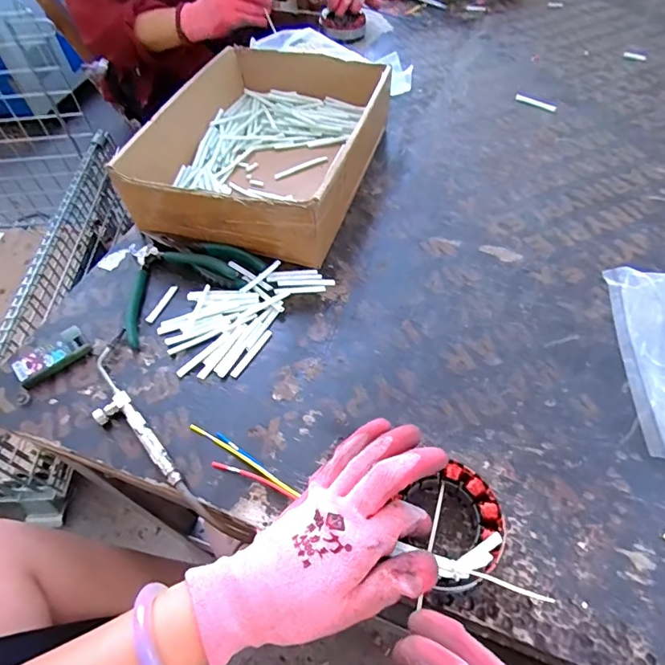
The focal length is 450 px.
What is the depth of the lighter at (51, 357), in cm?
44.1
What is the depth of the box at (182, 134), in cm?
57.6
